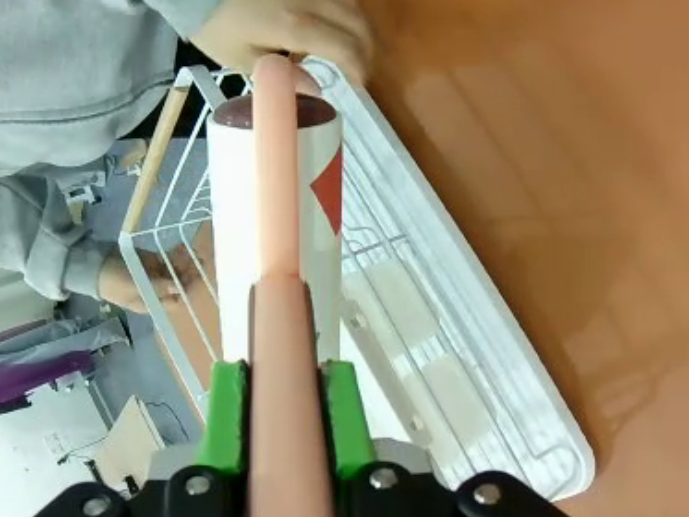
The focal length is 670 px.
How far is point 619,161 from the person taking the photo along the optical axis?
0.397 metres

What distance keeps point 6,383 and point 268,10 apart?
13.362 ft

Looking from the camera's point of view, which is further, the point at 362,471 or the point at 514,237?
the point at 514,237

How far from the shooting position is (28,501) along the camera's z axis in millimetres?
4775

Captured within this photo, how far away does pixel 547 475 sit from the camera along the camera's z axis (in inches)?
19.32

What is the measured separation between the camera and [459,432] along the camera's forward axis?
430mm

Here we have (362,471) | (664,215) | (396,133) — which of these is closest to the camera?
(362,471)

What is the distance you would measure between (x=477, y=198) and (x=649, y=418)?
207mm

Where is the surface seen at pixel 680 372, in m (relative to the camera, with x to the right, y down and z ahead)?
(0.223, 0.077, 0.404)

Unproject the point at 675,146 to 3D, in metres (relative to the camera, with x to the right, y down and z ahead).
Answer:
(0.198, -0.064, 0.364)

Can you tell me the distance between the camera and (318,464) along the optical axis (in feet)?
0.399

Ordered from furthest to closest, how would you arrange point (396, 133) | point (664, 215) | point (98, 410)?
point (98, 410), point (396, 133), point (664, 215)

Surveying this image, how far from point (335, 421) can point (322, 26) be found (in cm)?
35.7

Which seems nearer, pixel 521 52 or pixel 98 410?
pixel 521 52

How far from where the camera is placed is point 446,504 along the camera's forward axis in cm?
10.8

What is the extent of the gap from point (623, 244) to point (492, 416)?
0.478ft

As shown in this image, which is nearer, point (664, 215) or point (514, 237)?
point (664, 215)

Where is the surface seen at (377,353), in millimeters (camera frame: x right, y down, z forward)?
(21, 60, 418)

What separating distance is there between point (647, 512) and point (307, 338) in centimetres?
42.7

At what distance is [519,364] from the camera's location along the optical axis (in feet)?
1.589

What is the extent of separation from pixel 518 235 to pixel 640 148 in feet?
0.407

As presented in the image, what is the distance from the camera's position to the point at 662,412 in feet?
1.392

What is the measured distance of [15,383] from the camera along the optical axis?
3838 mm
